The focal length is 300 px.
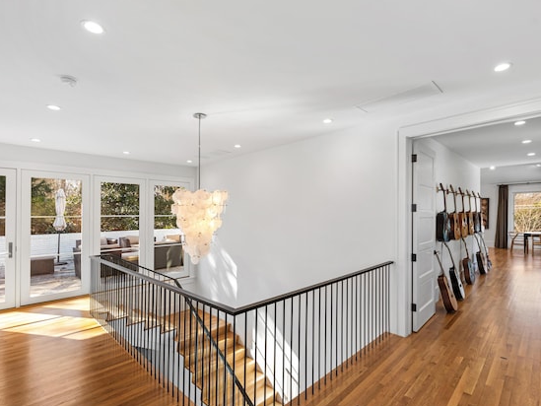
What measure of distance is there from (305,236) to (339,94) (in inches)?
95.8

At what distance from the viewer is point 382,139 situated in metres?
3.71

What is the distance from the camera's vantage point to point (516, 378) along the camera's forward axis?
8.22 ft

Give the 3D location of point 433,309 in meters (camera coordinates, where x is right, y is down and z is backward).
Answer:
(2.26, 1.48, -4.08)

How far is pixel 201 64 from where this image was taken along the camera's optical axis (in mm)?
2392

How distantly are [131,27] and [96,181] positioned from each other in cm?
497

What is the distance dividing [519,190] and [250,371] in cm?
1156

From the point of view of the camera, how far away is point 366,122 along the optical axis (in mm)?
3837

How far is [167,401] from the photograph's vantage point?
269 cm

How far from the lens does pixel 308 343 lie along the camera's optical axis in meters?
4.63

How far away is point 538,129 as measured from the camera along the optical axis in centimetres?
405

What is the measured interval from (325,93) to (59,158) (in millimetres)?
5260

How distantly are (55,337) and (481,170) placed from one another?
34.8 ft

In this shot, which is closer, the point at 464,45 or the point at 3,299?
the point at 464,45

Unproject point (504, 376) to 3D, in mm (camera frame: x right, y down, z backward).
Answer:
(2038, 1517, -2538)

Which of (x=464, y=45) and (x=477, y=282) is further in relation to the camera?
(x=477, y=282)

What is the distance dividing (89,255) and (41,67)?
4.44m

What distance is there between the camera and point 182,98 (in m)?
3.10

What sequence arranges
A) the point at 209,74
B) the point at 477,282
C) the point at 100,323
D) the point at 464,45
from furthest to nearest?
the point at 477,282
the point at 100,323
the point at 209,74
the point at 464,45

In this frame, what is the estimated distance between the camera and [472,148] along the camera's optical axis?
17.2 ft

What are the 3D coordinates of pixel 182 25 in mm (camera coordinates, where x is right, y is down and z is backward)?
(-542, -1103, -1889)

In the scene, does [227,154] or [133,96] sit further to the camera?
[227,154]

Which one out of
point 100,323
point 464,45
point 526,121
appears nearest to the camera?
point 464,45
